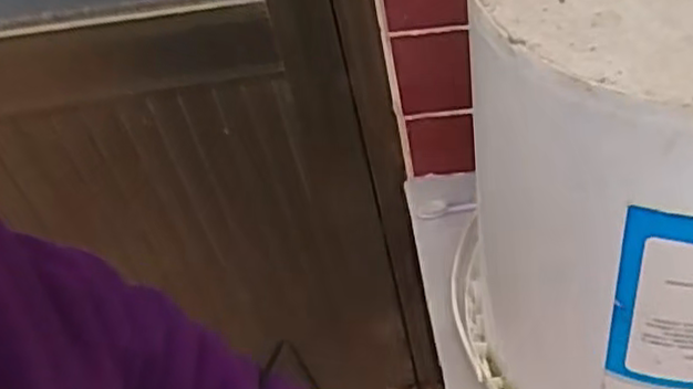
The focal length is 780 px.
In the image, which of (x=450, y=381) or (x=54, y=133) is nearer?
(x=450, y=381)

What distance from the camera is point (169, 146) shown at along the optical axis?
822mm

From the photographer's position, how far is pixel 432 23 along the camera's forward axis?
2.289ft

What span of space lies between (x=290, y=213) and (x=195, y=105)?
19.7cm

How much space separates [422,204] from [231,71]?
22.6 cm

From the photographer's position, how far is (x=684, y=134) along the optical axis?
329 mm

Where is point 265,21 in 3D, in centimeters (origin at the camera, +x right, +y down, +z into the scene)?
(-7.0, -15.4, 70.2)

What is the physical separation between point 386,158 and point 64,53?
31.8 cm

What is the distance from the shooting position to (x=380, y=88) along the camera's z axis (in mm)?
771

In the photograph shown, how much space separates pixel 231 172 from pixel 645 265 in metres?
0.539

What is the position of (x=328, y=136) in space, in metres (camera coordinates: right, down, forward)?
(-0.017, -0.061, 0.827)

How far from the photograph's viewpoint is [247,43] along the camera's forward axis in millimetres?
720

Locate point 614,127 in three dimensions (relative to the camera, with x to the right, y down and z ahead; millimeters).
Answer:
(125, -31, 349)

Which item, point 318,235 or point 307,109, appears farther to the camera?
point 318,235

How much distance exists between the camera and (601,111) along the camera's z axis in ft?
1.132

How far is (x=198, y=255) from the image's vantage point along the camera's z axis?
926mm

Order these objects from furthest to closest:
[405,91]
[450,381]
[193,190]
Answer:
[193,190]
[405,91]
[450,381]

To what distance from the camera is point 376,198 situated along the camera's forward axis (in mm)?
899

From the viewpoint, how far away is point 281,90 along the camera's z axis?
2.507 ft

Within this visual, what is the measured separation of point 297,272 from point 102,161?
27.6 centimetres

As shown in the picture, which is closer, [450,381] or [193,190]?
[450,381]

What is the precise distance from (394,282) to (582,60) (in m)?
0.679

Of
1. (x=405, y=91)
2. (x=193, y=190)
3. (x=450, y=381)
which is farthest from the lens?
(x=193, y=190)
